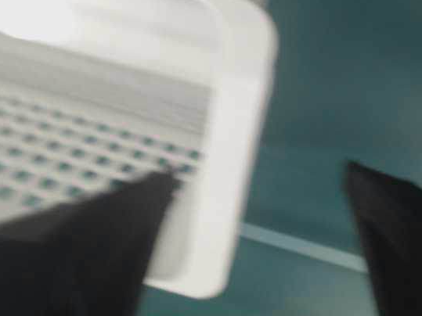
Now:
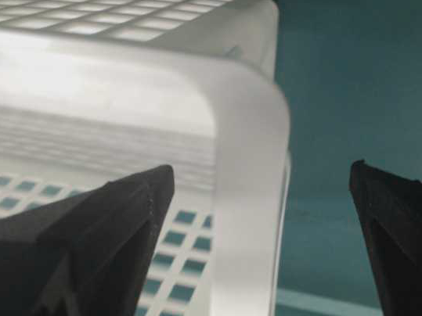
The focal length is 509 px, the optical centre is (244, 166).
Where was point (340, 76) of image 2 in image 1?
[312, 42]
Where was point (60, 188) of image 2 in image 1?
[67, 116]
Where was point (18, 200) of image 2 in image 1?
[28, 122]
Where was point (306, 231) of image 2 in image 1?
[272, 173]
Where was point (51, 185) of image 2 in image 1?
[58, 113]
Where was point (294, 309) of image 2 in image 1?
[254, 243]
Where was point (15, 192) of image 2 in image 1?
[27, 115]
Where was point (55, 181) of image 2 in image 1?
[62, 109]
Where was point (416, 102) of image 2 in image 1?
[370, 70]
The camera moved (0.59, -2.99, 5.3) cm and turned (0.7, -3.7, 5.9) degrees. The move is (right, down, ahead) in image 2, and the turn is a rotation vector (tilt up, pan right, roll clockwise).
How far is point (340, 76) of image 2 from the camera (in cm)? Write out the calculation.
Same point in image 1: (312, 42)
Lens distortion: small
Without the rotation = (312, 42) rotated by (-0.7, 3.7, -5.9) degrees = (333, 39)
Shift in y = 39 - 76 = -37 px
Pixels from centre = 39 - 166 = -127 px
Depth = (focal length * move down - pixels from centre * move ahead) / shift = (509 * (-2.99) - (-127) * 5.3) / (-37) = (-1521.91 - (-673.1)) / (-37) = -848.81 / (-37) = 22.9 cm
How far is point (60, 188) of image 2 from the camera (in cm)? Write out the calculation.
Same point in image 1: (67, 116)
Lens distortion: small
Without the rotation = (67, 116) rotated by (-0.7, 3.7, -5.9) degrees = (99, 140)
Shift in y = 140 - 188 = -48 px
Pixels from centre = 140 - 166 = -26 px
Depth = (focal length * move down - pixels from centre * move ahead) / shift = (509 * (-2.99) - (-26) * 5.3) / (-48) = (-1521.91 - (-137.8)) / (-48) = -1384.11 / (-48) = 28.8 cm
